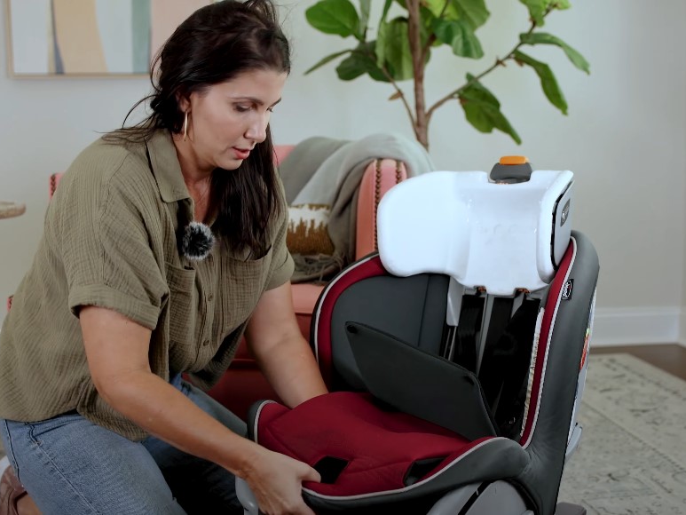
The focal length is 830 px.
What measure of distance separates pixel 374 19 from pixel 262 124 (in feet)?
6.72

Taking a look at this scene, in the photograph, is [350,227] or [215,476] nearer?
[215,476]

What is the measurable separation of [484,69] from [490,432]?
2.34 m

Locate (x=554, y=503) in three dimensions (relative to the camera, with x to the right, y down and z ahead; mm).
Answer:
(264, 308, 1050)

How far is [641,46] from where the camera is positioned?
128 inches

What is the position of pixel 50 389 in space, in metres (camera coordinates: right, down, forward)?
(-0.41, 0.18, 1.15)

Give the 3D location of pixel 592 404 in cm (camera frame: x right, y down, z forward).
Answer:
(76, 45, 256)

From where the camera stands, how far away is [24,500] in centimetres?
131

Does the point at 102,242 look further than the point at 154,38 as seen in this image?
No

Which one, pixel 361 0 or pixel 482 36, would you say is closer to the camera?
pixel 361 0

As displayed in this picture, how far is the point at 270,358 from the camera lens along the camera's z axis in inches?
53.1

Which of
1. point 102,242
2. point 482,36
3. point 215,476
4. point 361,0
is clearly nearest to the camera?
point 102,242

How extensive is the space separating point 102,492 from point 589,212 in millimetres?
2610

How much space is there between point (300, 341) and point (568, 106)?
2.24m

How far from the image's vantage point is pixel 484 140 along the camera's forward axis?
320cm

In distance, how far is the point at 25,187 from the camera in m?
2.96

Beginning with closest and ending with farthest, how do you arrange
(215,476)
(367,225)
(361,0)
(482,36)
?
(215,476) → (367,225) → (361,0) → (482,36)

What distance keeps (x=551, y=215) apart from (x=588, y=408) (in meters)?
1.53

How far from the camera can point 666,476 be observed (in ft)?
6.66

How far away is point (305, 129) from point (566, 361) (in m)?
2.16

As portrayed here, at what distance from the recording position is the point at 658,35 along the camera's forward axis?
3248 mm

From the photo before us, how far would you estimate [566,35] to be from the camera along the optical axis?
10.5 ft

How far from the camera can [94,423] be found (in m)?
1.16
